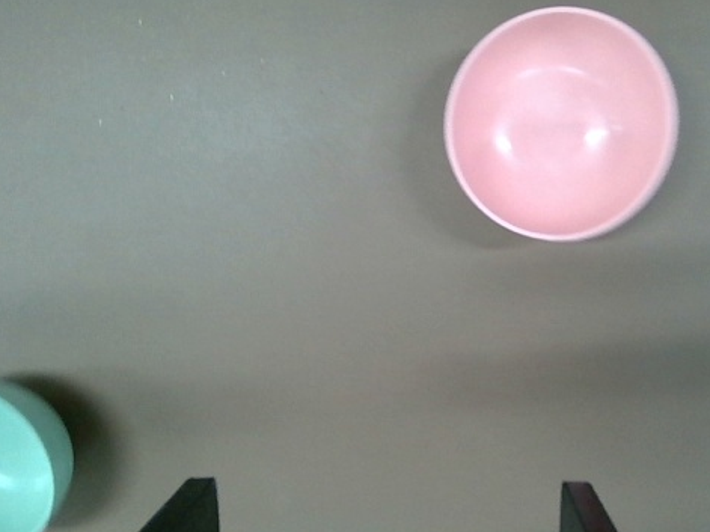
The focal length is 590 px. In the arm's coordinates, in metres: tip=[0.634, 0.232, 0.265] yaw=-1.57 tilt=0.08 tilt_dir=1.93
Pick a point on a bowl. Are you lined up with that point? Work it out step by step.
Bowl: at (561, 103)
Spot straight below the gripper: (443, 311)
Gap right in the picture: about 0.080 m
Gap up in the picture: about 0.143 m
Picture right, in the arm's axes = (cos(yaw), sin(yaw)) = (cos(-1.57), sin(-1.57)) = (0.001, -1.000)
Picture up, in the arm's axes = (-sin(yaw), cos(yaw)) = (1.000, 0.001)
Move = gap right * picture right + gap up * picture up = 0.080 * (0.001, -1.000) + 0.143 * (1.000, 0.001) = (0.143, -0.080) m
Goal = tip + move = (0.634, 0.232) + (0.143, -0.080) = (0.777, 0.152) m
Distance to move = sqrt(0.143^2 + (-0.080)^2) = 0.164 m
Lined up (within 0.02 m)? 0.164 >= 0.02, so no
